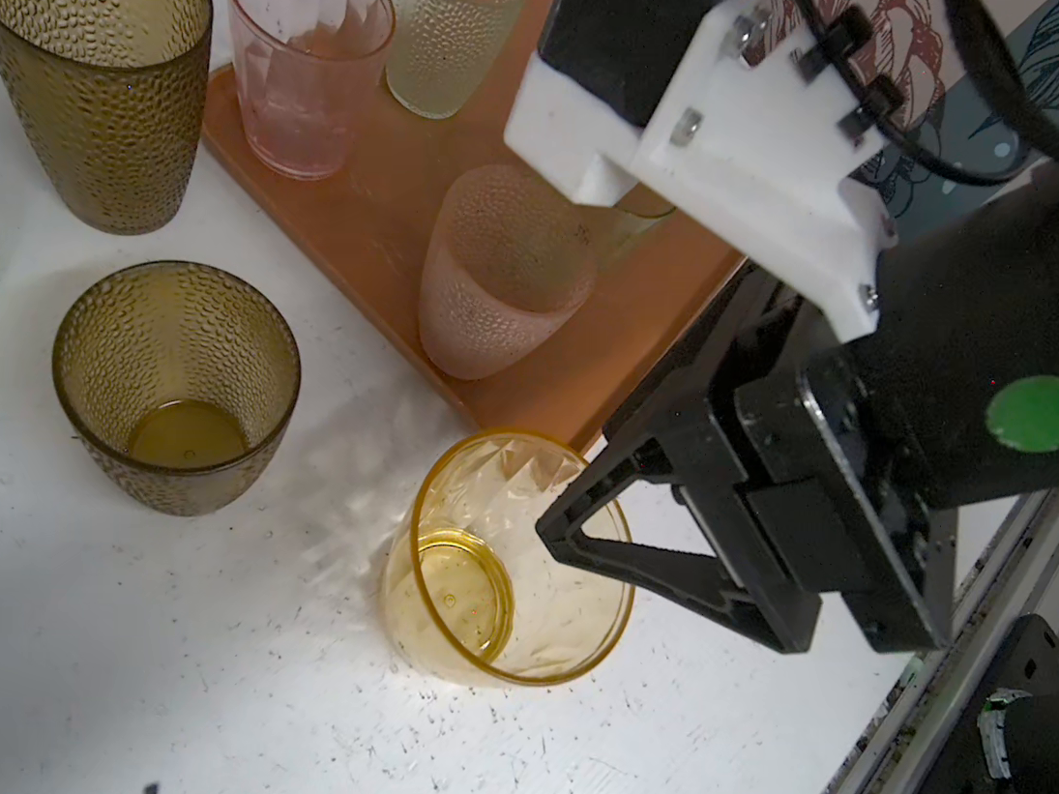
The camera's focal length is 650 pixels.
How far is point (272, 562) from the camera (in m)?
0.276
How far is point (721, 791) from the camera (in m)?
0.316
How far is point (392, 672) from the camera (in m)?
0.278
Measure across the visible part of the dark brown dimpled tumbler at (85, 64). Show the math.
Physical span ~ 7.7 cm
Edge pixels: (9, 91), (211, 20)
Span in pixels = sqrt((211 - 9)**2 + (91 - 20)**2) = 214 px
